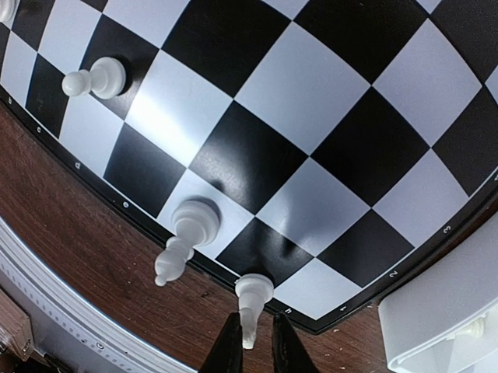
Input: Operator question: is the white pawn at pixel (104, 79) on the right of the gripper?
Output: No.
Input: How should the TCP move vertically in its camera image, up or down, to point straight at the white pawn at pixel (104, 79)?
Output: Looks like up.
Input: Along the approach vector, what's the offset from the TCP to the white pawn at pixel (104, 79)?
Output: Close to 2.2 centimeters.
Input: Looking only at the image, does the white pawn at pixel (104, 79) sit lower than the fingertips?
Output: No.
